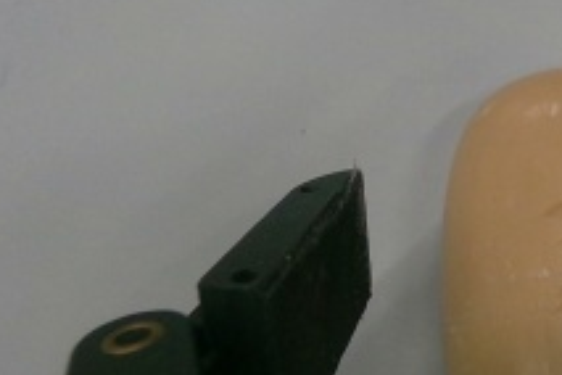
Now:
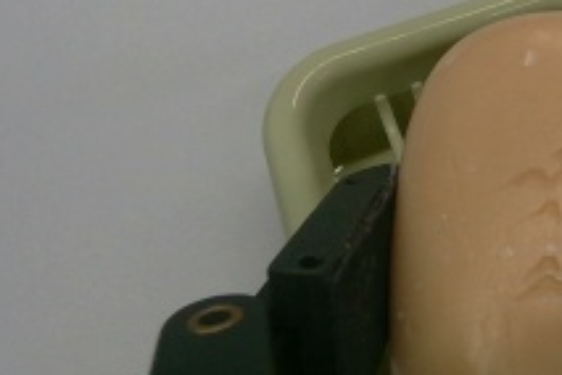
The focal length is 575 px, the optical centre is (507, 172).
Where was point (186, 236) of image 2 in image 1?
out of view
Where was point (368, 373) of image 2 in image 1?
on the gripper
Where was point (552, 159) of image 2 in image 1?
moved
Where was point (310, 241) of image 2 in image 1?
on the gripper
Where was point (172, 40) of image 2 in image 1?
out of view
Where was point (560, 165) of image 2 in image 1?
moved
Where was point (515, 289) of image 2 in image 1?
moved
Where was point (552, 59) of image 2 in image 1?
moved
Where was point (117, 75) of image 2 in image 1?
out of view
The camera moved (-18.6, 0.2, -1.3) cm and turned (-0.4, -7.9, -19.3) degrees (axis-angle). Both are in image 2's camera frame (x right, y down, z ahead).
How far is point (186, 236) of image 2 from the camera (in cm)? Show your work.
Match in image 1: out of view, so can't triangulate
Depth by eye: about 14.1 cm
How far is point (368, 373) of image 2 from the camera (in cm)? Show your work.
Match in image 1: it moves with the camera, so can't triangulate
Depth by eye: about 7.6 cm
